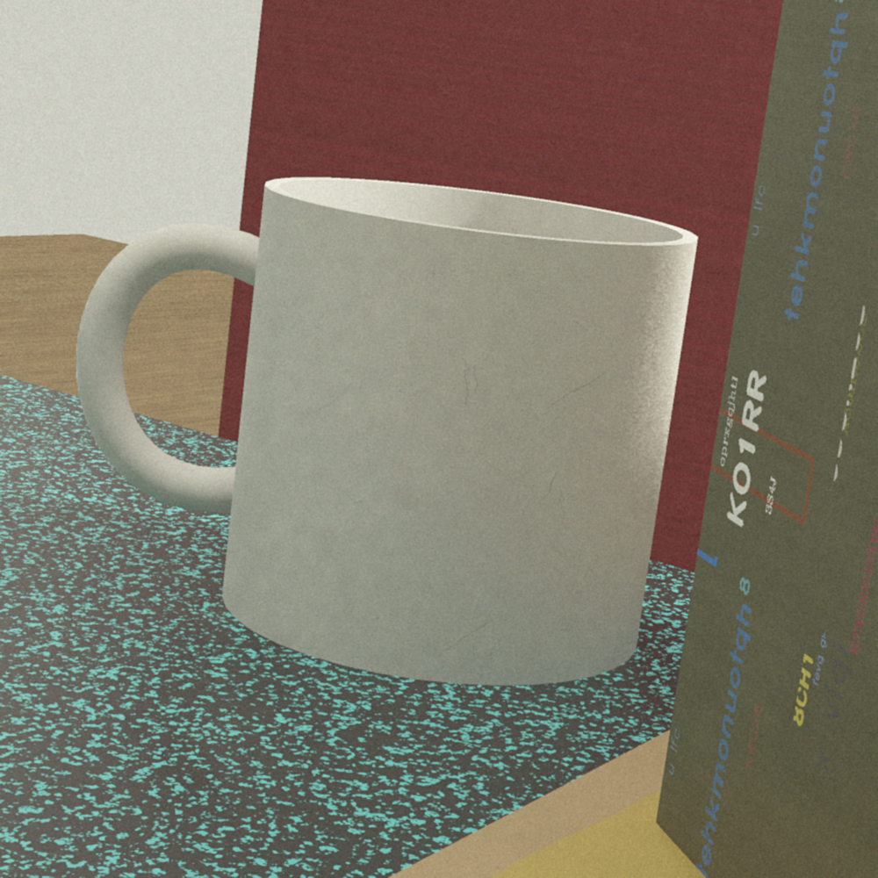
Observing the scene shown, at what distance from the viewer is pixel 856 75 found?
27.3 cm

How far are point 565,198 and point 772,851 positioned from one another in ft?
1.835

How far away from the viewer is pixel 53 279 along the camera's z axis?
5.432 m

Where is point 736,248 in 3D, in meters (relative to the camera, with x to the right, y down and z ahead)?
(0.117, -0.075, 0.779)

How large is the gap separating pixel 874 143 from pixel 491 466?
0.431 ft

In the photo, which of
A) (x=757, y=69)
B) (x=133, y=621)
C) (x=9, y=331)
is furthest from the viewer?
(x=9, y=331)

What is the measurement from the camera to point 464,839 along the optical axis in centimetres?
30.9

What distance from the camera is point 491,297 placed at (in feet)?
1.225

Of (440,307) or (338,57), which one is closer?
(440,307)

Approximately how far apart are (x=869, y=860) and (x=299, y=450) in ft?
0.545

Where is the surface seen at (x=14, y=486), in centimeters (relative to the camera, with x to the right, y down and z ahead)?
(-10.6, 1.2, 49.5)

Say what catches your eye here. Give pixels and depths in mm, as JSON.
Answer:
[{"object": "mug", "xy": [425, 422], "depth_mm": 379}]

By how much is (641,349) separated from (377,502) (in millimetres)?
60

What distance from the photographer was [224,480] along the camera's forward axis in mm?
425

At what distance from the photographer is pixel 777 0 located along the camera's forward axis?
759 mm

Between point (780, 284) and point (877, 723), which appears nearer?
point (877, 723)

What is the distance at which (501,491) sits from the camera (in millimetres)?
382

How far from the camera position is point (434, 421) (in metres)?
0.379
